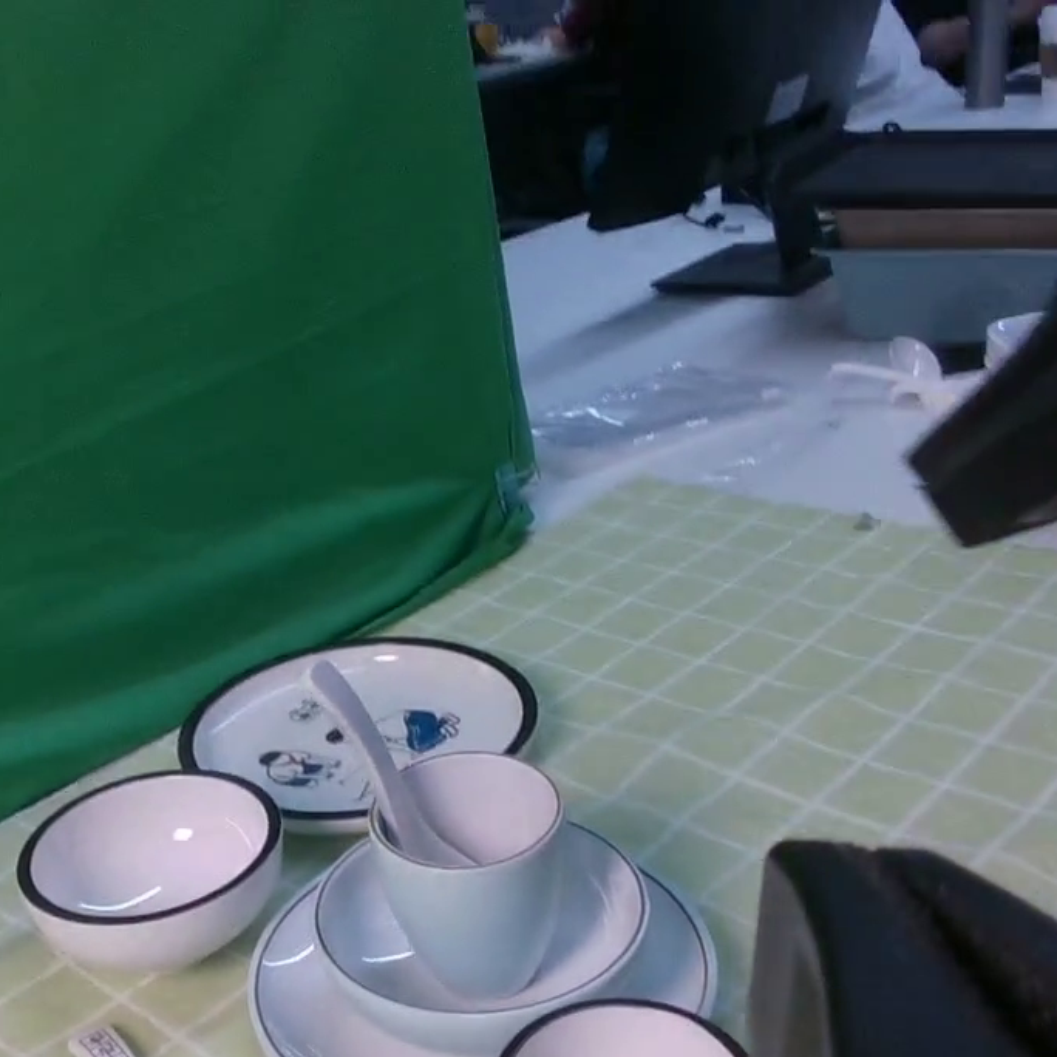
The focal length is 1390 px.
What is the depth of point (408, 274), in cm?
87.9
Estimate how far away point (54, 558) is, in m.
0.743
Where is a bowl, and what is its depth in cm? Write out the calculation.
Position in the image: (147, 875)
Endpoints: (17, 871), (278, 871)
Apparent size = 278 - 17 = 261 px
Real size ~ 11.2 cm
Distance = focal length * real size / apparent size = 1390 * 11.2 / 261 = 59.6 cm
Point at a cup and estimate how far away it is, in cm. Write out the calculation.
Position in the image: (470, 909)
Endpoints: (380, 876), (561, 876)
Apparent size = 561 - 380 = 181 px
Real size ~ 6.6 cm
Distance = focal length * real size / apparent size = 1390 * 6.6 / 181 = 50.7 cm
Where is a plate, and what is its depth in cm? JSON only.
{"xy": [450, 700], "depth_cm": 77.5}
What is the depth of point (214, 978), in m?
0.589
